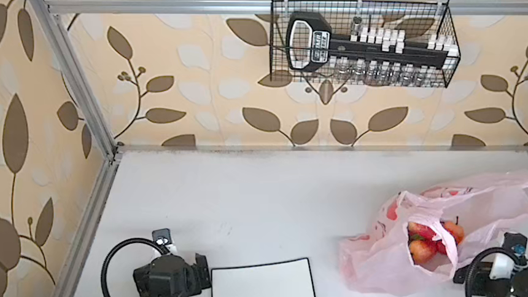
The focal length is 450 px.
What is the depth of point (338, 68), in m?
0.895
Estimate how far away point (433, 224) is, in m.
0.632
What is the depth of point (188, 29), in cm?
100.2
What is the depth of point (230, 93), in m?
1.137
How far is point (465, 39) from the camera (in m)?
1.007
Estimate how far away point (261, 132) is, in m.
1.228
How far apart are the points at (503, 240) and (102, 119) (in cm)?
100.6
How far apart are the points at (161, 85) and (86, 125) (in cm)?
23.6
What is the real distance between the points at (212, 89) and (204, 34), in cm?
14.8
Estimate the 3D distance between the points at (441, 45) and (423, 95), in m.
0.308
